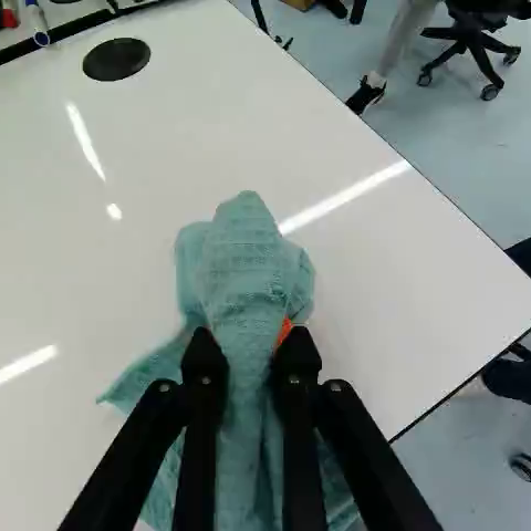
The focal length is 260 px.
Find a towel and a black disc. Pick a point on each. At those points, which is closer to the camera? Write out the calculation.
Towel: at (243, 279), depth ≈ 14.0 cm
Black disc: at (116, 60), depth ≈ 33.9 cm
Depths: 14.0 < 33.9
Closer: towel
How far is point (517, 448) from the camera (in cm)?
81.2
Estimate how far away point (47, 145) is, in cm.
29.1
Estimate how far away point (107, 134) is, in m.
0.294
